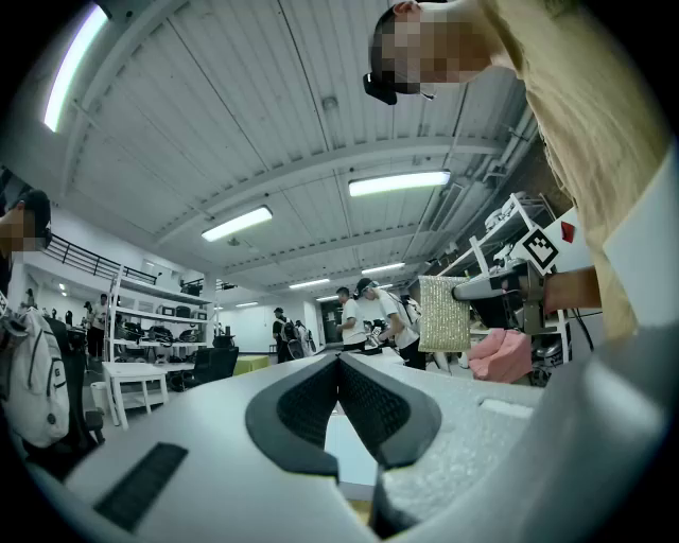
[request] Compute the depth of the surface at (390,140) in camera coordinates. Report lengths in meters. No need to be exact.
[reply] 1.5 m
[request] Compare the depth of the cloth at (444,313) and the surface at (265,332). Which is farther?
[reply] the surface at (265,332)
[request] what's the real distance the surface at (204,310) to the cloth at (444,313)
Report lengths in meters. No need to be exact.
[reply] 4.0 m
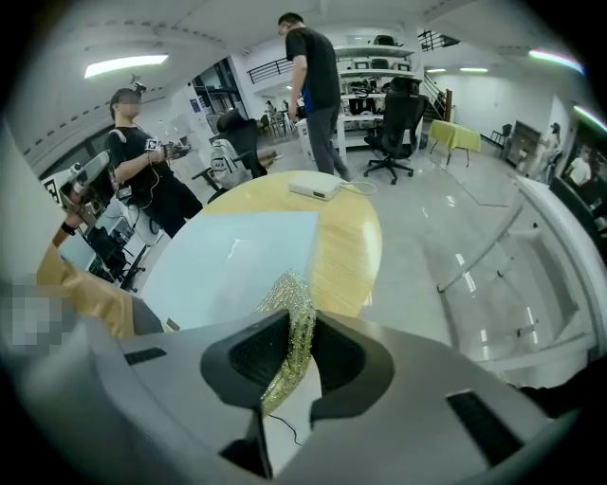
[request] Compute the depth of the surface at (427,170) in camera coordinates. Report lengths in meters. No need to be exact.
[reply] 1.6 m
[request] Compare the depth of the surface at (258,227) and the board at (233,261). Which is farther?
[reply] the surface at (258,227)
[request] what's the real distance the surface at (369,178) to the board at (233,261)
Report lengths in meters. No need to be exact.
[reply] 2.0 m
